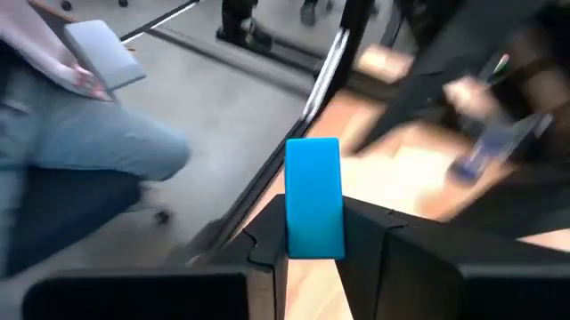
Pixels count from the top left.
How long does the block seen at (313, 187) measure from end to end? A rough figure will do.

3 centimetres

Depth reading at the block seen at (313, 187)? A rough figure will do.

9 centimetres

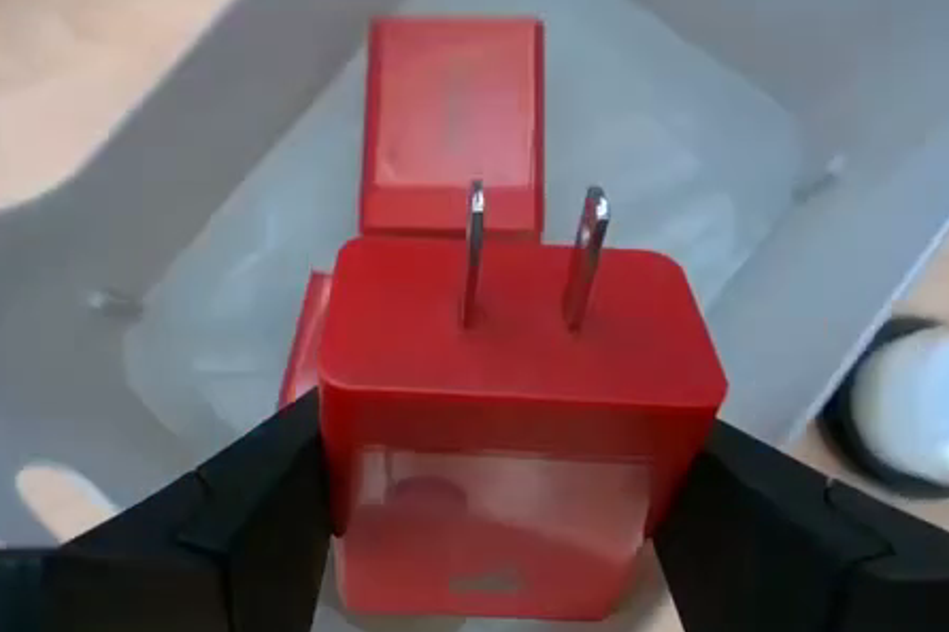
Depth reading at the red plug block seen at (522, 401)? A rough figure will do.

7 centimetres

